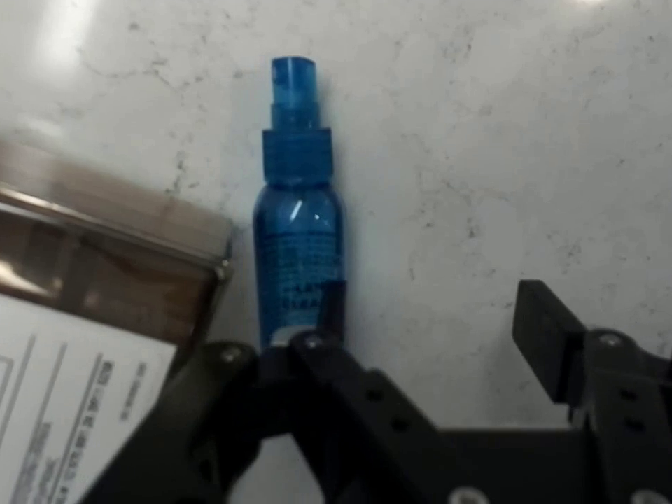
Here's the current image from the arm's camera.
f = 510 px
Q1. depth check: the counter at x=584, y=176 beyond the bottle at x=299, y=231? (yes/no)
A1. Yes

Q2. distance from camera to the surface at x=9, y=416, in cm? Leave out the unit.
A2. 11.8

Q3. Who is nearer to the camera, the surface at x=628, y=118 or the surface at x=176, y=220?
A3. surface at x=176, y=220

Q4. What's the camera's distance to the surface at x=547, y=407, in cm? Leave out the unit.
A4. 23.2

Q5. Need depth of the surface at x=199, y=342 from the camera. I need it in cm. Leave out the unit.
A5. 12.5

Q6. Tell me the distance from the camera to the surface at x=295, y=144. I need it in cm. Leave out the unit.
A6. 16.1

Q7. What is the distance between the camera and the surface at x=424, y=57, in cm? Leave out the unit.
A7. 18.3

